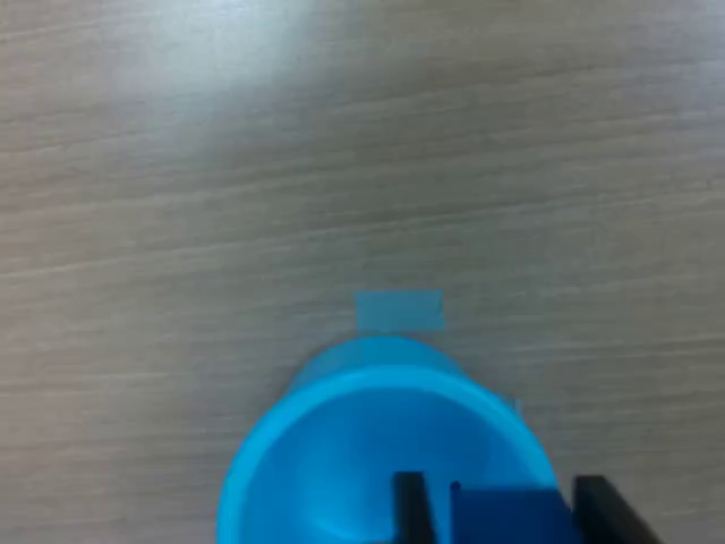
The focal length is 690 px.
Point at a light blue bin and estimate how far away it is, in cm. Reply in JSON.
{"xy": [378, 407], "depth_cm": 26.3}
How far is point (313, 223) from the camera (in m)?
0.26
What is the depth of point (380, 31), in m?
0.25
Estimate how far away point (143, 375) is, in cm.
26.8
